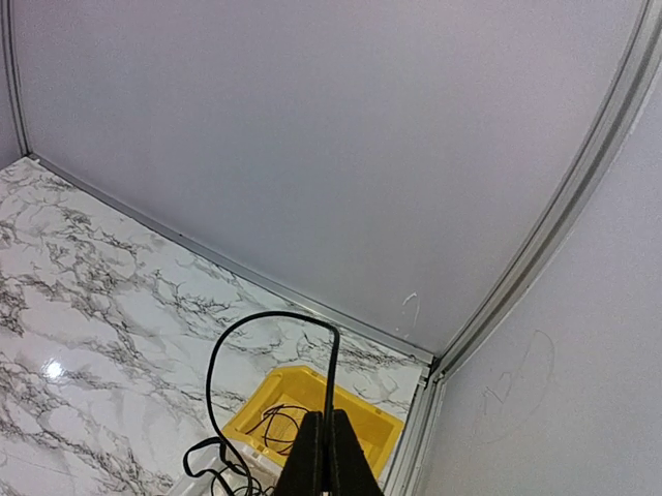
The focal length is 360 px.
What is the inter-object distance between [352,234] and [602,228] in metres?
0.324

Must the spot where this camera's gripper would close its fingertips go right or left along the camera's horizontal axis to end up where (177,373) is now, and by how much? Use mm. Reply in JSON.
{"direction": "left", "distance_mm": 200}

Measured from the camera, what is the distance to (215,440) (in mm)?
317

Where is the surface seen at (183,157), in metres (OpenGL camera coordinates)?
(-0.229, 0.144, -0.546)

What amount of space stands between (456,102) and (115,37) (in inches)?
21.54

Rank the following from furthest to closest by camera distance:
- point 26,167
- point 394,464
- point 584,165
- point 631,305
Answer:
1. point 26,167
2. point 394,464
3. point 584,165
4. point 631,305

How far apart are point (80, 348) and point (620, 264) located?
0.644 metres

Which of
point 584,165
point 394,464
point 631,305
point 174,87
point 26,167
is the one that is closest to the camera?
point 631,305

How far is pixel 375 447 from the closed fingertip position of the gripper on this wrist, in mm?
336

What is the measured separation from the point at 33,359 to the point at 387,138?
57.8 centimetres

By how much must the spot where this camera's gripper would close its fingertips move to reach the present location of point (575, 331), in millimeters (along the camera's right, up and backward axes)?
(222, -24, -161)

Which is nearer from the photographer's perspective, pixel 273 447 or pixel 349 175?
pixel 273 447

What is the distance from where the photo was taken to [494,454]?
28.4 cm

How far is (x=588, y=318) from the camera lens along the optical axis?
243 mm

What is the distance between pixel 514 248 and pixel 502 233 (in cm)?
2.9

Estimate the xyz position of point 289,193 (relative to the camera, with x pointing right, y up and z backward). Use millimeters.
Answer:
(-48, 74, -505)

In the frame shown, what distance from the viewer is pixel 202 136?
509 millimetres

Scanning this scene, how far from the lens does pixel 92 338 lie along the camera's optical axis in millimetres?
440

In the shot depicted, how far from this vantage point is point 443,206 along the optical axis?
0.424 metres

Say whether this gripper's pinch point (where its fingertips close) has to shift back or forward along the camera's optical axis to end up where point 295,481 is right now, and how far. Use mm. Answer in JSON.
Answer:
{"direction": "back", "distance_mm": 32}

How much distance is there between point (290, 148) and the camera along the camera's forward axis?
1.523 feet

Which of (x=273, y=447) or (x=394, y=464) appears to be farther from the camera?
(x=394, y=464)

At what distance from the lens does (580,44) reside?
0.838 feet

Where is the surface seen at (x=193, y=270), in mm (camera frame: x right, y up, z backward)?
(-221, -43, -587)

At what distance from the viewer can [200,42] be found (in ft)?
1.380

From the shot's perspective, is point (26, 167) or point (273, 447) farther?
point (26, 167)

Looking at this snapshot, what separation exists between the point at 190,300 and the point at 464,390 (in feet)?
1.440
